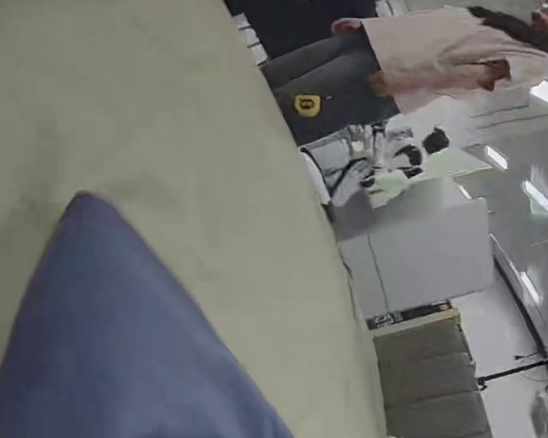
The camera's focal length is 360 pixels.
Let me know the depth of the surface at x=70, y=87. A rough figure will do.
About 15 centimeters
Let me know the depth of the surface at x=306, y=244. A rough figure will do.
About 57 centimeters
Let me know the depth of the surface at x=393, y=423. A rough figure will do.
About 102 centimeters
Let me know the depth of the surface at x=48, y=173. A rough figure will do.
About 12 centimeters
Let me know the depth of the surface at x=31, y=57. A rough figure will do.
About 13 centimeters
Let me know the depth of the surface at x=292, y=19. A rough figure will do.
About 168 centimeters
